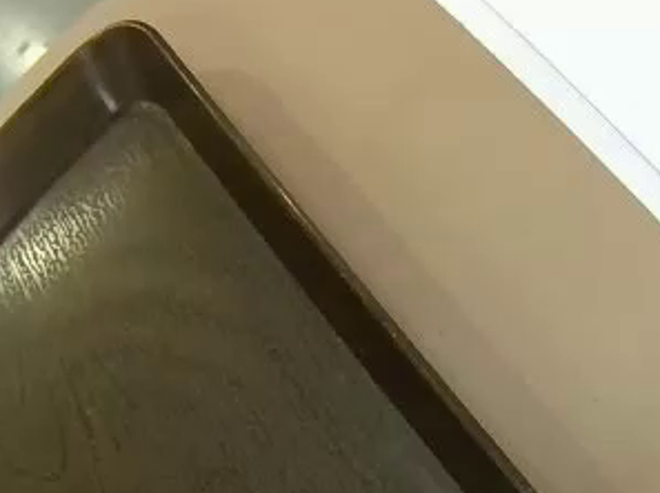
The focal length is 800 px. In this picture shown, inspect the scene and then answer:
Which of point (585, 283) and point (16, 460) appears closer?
point (585, 283)

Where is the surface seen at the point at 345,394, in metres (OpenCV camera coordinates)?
(0.005, 0.047, 0.255)

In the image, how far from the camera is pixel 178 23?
1.070 ft

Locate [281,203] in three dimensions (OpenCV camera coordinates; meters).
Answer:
(-0.016, -0.014, 0.263)

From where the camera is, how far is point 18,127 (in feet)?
1.082

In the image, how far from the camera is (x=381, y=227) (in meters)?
0.271

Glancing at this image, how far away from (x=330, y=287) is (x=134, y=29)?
0.442 feet

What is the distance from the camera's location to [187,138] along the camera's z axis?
0.995 feet

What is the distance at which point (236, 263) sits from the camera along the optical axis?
0.923 feet

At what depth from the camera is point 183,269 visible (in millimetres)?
288

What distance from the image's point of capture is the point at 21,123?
1.079ft

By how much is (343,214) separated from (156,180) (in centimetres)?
7.7

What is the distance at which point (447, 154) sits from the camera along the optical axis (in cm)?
27.1

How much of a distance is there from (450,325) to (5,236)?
0.191m

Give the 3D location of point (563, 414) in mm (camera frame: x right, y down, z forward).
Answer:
(71, 51, 234)

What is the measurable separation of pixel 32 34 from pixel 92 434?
144.1cm

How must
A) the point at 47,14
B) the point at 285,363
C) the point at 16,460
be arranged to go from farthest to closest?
1. the point at 47,14
2. the point at 16,460
3. the point at 285,363

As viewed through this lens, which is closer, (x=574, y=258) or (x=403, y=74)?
(x=574, y=258)

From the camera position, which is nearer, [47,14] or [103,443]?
[103,443]

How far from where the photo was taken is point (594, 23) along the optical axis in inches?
10.61

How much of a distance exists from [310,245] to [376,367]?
0.146ft

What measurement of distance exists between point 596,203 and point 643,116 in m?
0.036

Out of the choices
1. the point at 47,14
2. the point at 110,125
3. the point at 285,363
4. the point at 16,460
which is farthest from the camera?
the point at 47,14
